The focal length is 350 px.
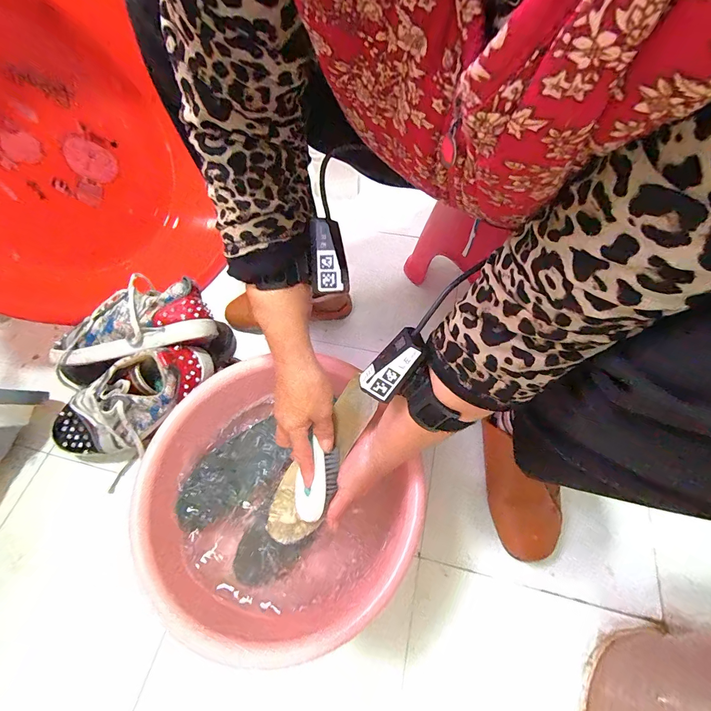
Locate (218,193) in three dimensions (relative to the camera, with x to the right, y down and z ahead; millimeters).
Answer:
(-116, -137, 299)

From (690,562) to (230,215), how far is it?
27.24 inches

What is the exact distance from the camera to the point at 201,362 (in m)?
0.50

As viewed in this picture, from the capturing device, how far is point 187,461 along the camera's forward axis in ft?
1.59

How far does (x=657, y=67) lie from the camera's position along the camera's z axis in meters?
0.10

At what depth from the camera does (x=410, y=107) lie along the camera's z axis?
0.640 feet

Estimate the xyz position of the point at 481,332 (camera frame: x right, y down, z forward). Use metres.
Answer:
(0.093, -0.017, 0.261)

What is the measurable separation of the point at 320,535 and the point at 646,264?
41.9 centimetres

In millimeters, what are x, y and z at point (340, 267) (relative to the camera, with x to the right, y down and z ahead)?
(-14, -82, 330)

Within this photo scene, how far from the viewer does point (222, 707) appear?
461 millimetres

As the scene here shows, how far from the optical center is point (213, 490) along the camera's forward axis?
18.58 inches

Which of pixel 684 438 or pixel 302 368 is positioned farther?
pixel 302 368

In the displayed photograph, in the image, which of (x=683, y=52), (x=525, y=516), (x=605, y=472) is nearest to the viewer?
(x=683, y=52)

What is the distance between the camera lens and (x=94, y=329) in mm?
492

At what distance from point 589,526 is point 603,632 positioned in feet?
0.40

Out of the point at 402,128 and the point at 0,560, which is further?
the point at 0,560

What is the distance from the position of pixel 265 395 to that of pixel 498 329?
38.3 centimetres

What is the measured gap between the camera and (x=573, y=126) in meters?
0.13

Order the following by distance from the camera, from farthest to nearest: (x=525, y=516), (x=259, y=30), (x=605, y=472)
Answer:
(x=525, y=516) > (x=605, y=472) > (x=259, y=30)

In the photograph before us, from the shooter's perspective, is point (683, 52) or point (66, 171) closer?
point (683, 52)

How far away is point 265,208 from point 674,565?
66.9 cm

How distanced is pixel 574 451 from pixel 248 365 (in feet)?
1.28

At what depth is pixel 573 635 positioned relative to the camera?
44.4 cm
